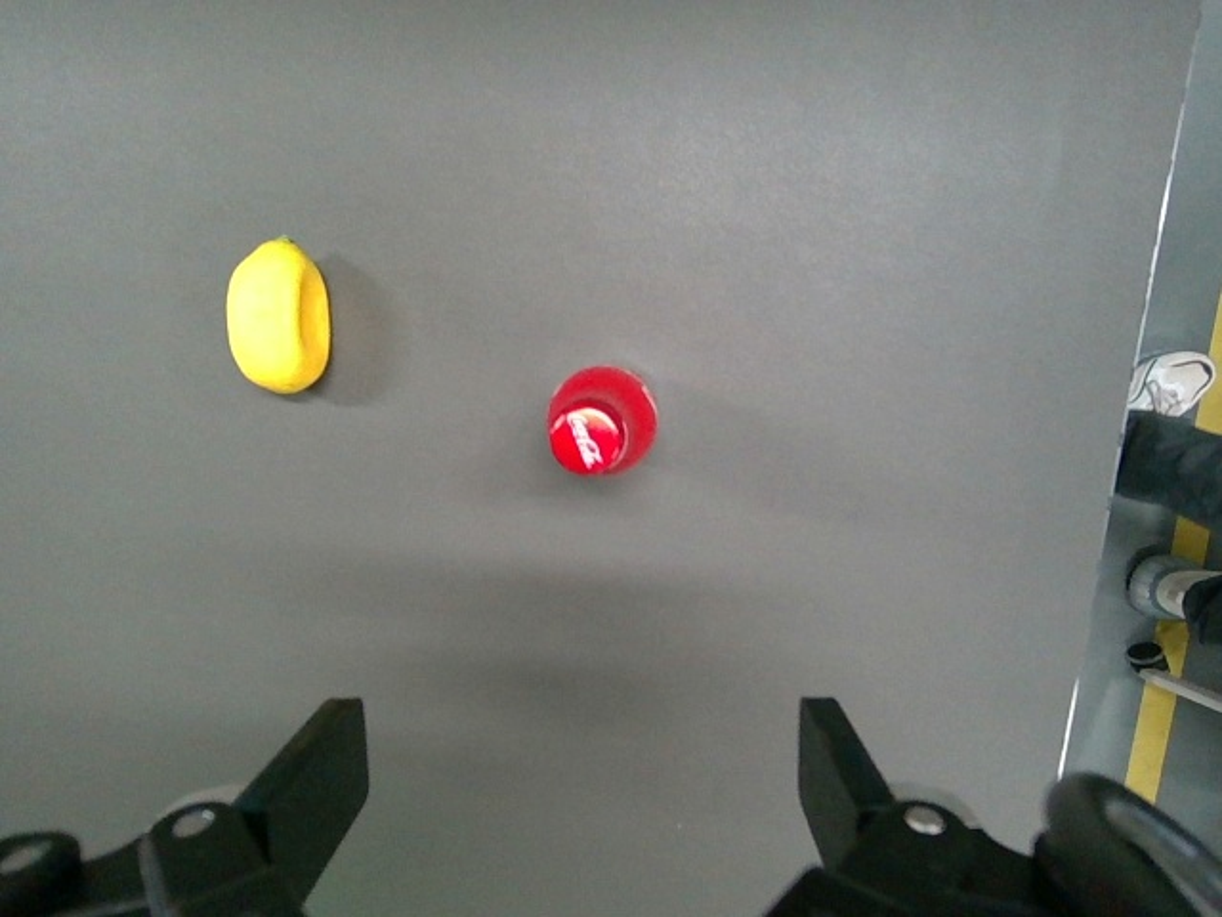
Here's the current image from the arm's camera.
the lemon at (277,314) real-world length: 8.5 centimeters
